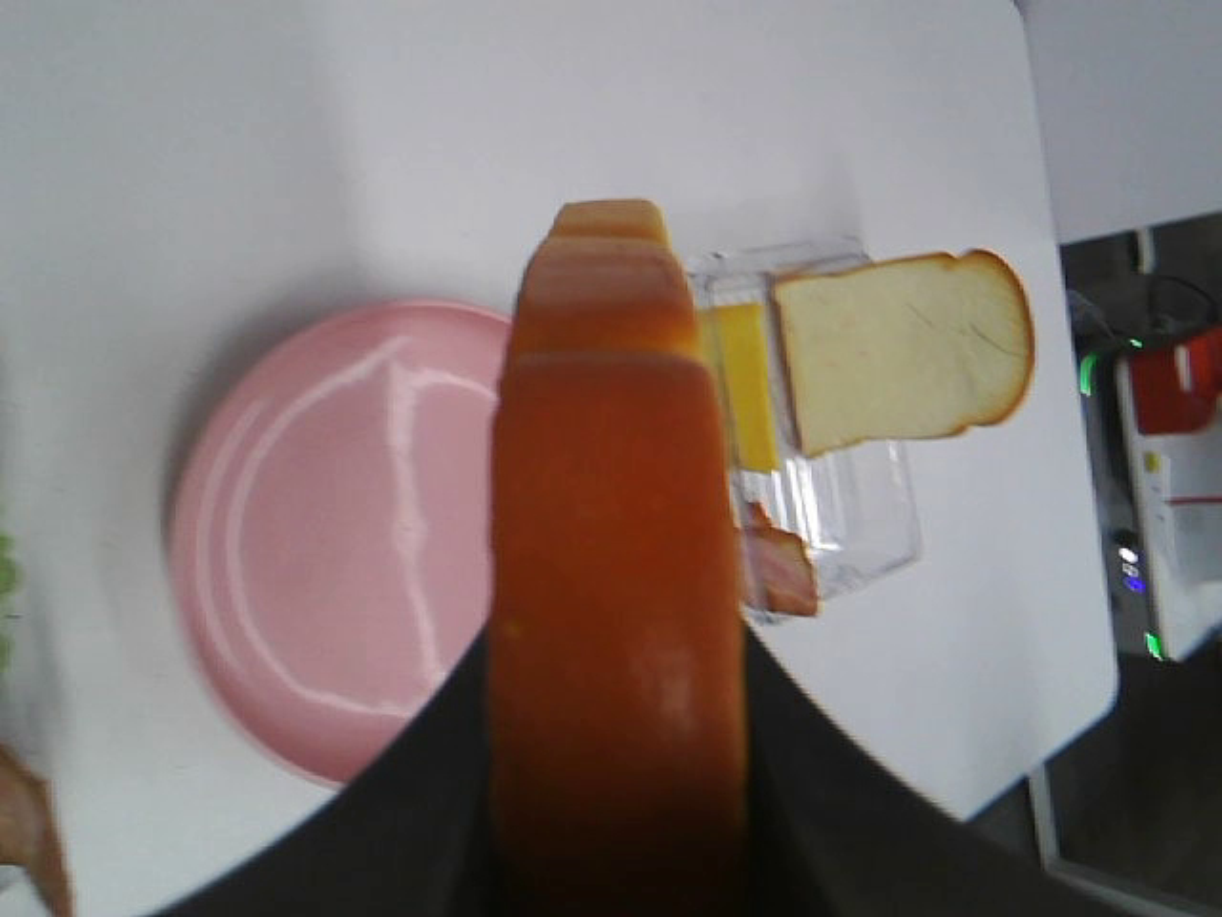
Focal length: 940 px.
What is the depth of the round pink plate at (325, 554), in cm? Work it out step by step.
Physical size ~ 18.3 cm
Edge pixels: (313, 777), (345, 312)
Size in the image = sqrt((345 - 313)**2 + (777 - 312)**2) = 466 px
Distance = focal length * physical size / size in the image = 940 * 18.3 / 466 = 36.9 cm
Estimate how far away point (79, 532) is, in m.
0.349
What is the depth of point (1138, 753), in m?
2.419
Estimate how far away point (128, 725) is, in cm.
35.5
